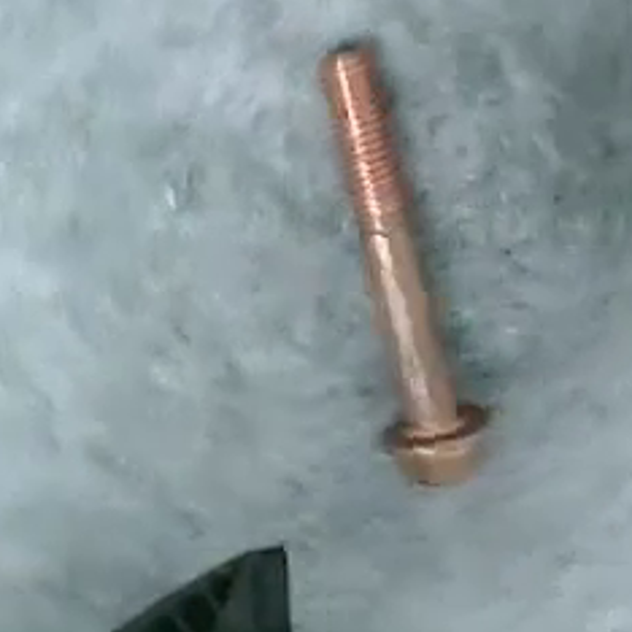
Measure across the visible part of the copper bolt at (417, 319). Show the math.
Physical span ≈ 8.1 cm
Endpoints: (368, 43), (446, 482)
Span in pixels = √((446 − 368)² + (482 − 43)²) = 446 px
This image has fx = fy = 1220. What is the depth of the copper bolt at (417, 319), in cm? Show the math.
Depth = focal length × physical span / span in pixels = 1220 × 8.1 / 446 = 22.2 cm
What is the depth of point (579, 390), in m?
0.228
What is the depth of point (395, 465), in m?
0.229
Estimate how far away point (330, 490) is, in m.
0.230
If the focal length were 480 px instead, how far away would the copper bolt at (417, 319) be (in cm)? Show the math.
Depth = focal length × physical span / span in pixels = 480 × 8.1 / 446 = 8.7 cm
